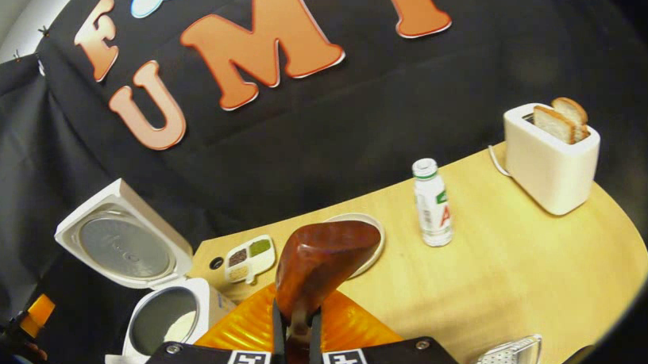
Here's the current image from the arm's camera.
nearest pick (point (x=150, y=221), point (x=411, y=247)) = point (x=150, y=221)
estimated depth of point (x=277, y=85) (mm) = 621
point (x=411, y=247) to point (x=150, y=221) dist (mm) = 479
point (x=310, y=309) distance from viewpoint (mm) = 99
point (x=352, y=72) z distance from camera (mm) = 595
